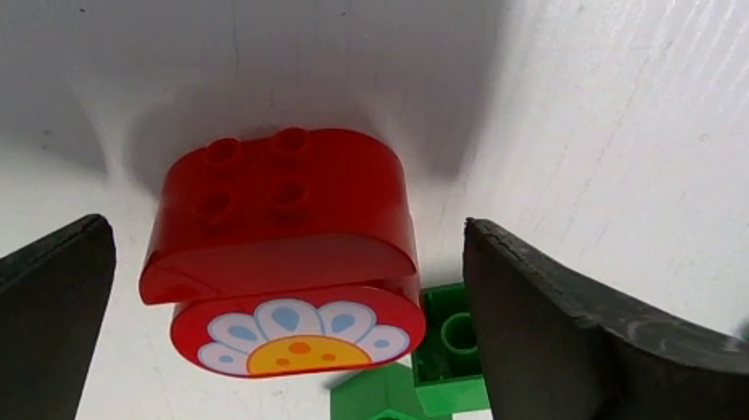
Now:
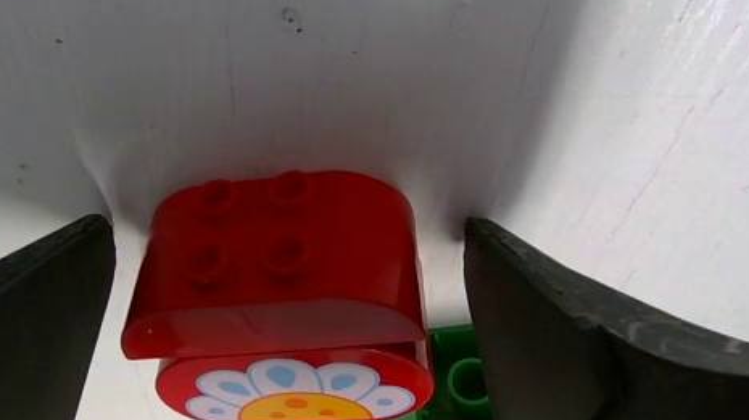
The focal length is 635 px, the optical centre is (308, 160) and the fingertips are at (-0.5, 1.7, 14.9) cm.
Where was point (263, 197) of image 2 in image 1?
[265, 151]
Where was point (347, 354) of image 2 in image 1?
[345, 292]
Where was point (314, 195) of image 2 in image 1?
[312, 148]
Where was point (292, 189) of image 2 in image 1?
[292, 142]
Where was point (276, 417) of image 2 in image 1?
[281, 364]
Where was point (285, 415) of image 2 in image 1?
[290, 362]
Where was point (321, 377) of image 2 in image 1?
[322, 318]
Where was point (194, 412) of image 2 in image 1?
[205, 361]
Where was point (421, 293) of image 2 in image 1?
[412, 244]
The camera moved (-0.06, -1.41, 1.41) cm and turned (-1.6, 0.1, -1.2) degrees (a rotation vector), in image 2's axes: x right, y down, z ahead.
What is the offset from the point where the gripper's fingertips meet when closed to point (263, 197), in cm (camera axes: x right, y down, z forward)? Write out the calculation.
Match in image 1: (265, 151)
Lens distortion: small
Without the rotation = (265, 151) rotated by (1.6, -0.1, 1.2) degrees = (264, 132)
Parallax in y = 132 - 197 = -65 px
Pixels from centre = 132 - 160 = -28 px
Depth = (focal length * move down - pixels from centre * move ahead) / parallax = (635 * (-1.41) - (-28) * 1.41) / (-65) = (-895.35 - (-39.48)) / (-65) = -855.87 / (-65) = 13.2 cm
Right of the camera = (x - centre x) * depth / focal length = (263 - 308) * 13.2 / 635 = -0.9 cm
Down from the camera = (y - centre y) * depth / focal length = (197 - 160) * 13.2 / 635 = 0.8 cm
From the fingertips = (right, down, depth) - fingertips = (-0.9, 0.8, 13.2) - (-0.5, 1.7, 14.9) = (-0.4, -0.9, -1.7) cm
If I closed now, would that point be between the fingertips? no
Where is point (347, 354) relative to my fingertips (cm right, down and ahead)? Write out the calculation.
Match in image 1: (345, 292)
Lens distortion: small
Without the rotation = (345, 292) rotated by (1.6, -0.1, 1.2) degrees = (341, 274)
Parallax in y = 274 - 354 = -80 px
Pixels from centre = 274 - 160 = 114 px
Depth = (focal length * move down - pixels from centre * move ahead) / parallax = (635 * (-1.41) - 114 * 1.41) / (-80) = (-895.35 - 160.74) / (-80) = -1056.09 / (-80) = 13.2 cm
Right of the camera = (x - centre x) * depth / focal length = (347 - 308) * 13.2 / 635 = 0.8 cm
Down from the camera = (y - centre y) * depth / focal length = (354 - 160) * 13.2 / 635 = 4.0 cm
From the fingertips = (right, down, depth) - fingertips = (0.8, 4.0, 13.2) - (-0.5, 1.7, 14.9) = (1.3, 2.3, -1.7) cm
If I closed now, would that point be between the fingertips? maybe
